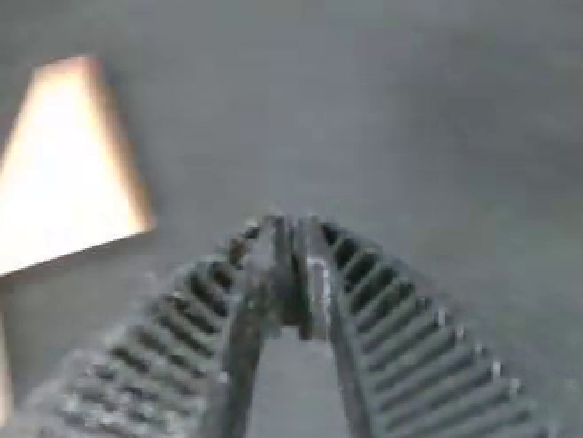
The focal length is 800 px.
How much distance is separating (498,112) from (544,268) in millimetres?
32

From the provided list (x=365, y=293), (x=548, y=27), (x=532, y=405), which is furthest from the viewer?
(x=548, y=27)

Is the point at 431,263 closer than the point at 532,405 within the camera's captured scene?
No

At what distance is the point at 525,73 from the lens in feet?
0.49

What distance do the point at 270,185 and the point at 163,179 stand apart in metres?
0.02

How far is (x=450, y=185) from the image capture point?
0.505ft

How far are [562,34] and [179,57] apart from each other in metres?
0.07

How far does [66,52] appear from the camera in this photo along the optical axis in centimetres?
15.8

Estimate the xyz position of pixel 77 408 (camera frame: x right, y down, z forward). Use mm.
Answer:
(-23, 20, 91)

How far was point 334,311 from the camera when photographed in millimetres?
111

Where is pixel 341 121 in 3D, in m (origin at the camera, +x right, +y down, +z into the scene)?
(0.010, -0.019, 0.154)

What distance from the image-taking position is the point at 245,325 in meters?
0.11

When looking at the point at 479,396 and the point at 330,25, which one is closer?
the point at 479,396

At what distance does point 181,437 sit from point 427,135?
8.5 centimetres

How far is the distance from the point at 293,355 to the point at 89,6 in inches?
3.12

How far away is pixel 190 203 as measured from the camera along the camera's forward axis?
160 millimetres

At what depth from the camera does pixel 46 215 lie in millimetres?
161

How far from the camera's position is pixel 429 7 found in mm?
149

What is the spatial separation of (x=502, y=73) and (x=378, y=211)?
36 mm

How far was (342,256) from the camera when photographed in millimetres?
119

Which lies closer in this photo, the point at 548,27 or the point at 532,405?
the point at 532,405

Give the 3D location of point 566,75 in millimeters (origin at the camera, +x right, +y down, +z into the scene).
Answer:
(53, -28, 148)

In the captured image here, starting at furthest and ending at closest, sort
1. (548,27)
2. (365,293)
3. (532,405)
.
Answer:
1. (548,27)
2. (365,293)
3. (532,405)
